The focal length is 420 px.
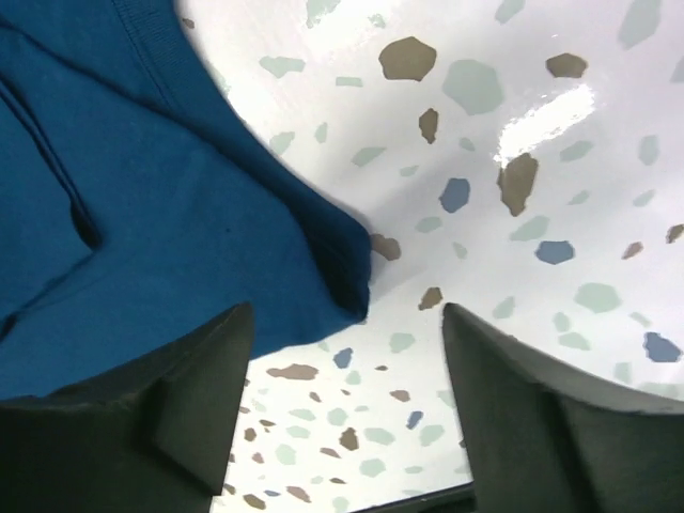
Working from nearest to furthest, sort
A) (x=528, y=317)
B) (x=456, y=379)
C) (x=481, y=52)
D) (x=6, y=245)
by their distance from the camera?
(x=456, y=379) < (x=481, y=52) < (x=528, y=317) < (x=6, y=245)

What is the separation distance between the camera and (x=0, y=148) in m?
0.206

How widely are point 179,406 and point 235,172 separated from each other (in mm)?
133

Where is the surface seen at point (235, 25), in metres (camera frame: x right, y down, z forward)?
(-0.046, -0.094, 0.165)

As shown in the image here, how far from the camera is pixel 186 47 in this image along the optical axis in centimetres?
17.0

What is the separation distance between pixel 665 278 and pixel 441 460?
160 mm

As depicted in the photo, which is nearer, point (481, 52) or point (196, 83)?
point (481, 52)

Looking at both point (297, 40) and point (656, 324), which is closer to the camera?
point (297, 40)

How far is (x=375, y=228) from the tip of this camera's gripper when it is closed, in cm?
5.8

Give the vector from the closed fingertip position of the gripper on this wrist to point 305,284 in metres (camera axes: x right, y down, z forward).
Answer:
(-0.021, -0.007, 0.060)

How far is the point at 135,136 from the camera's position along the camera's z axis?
0.190 meters

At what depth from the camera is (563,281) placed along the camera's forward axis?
190 millimetres

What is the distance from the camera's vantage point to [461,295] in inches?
7.98

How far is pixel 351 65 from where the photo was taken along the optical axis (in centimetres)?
16.5

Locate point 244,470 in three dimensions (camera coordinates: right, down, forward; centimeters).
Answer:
(-7.6, 14.9, 29.9)

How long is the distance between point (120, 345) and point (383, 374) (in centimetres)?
16.0

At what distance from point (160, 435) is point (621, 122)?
180 mm

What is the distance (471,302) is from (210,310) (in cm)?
13.8

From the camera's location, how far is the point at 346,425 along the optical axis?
0.846 feet

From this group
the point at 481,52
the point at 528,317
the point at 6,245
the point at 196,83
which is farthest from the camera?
the point at 6,245

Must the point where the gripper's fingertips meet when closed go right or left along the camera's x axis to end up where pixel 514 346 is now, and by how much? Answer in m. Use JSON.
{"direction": "right", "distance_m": 0.041}

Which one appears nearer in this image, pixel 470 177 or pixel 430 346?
pixel 470 177

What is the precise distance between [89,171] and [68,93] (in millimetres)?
36

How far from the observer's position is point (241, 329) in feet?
0.394

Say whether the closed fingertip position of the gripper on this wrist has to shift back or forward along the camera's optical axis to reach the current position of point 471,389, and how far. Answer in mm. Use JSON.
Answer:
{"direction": "back", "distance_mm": 47}

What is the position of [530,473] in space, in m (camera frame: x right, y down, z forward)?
(0.030, 0.035, 0.069)

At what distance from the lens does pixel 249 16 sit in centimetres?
16.3
